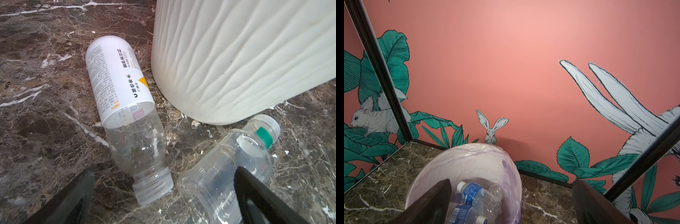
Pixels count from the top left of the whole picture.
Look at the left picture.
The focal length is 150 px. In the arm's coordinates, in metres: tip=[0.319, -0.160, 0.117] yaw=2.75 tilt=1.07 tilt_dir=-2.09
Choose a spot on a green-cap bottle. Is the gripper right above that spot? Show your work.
Green-cap bottle: at (229, 168)
Spot straight below the gripper: (148, 183)
Offset right in the image ~ 0.086 m
Offset up in the image ~ 0.012 m
Image right, in the arm's axes = (cos(yaw), sin(yaw)) = (cos(2.75), sin(2.75)) = (-0.924, 0.382)
Image up, in the arm's axes = (-sin(yaw), cos(yaw)) = (-0.382, -0.924)
Move = offset right * image right + offset up * image up = 0.086 * (-0.924, 0.382) + 0.012 * (-0.382, -0.924) = (-0.084, 0.022) m
Target = tip + move = (0.319, -0.160) + (-0.084, 0.022) = (0.235, -0.138) m
Length of the move = sqrt((-0.084)**2 + 0.022**2) = 0.087 m
Lined up (within 0.02 m)? 0.087 >= 0.02, so no
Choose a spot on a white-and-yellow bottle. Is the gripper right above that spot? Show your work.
White-and-yellow bottle: at (119, 82)
Spot straight below the gripper: (148, 183)
Offset right in the image ~ -0.039 m
Offset up in the image ~ 0.089 m
Image right, in the arm's axes = (cos(yaw), sin(yaw)) = (cos(2.75), sin(2.75)) = (-0.924, 0.382)
Image up, in the arm's axes = (-sin(yaw), cos(yaw)) = (-0.382, -0.924)
Move = offset right * image right + offset up * image up = -0.039 * (-0.924, 0.382) + 0.089 * (-0.382, -0.924) = (0.002, -0.097) m
Target = tip + move = (0.319, -0.160) + (0.002, -0.097) = (0.321, -0.257) m
Length of the move = sqrt(0.002**2 + (-0.097)**2) = 0.097 m
Lined up (within 0.02 m)? 0.097 >= 0.02, so no
